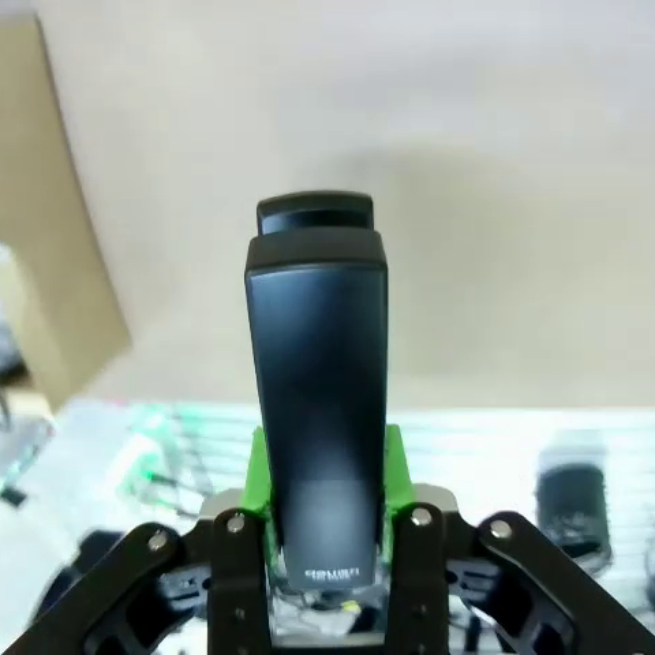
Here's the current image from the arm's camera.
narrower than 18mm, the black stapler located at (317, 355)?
No
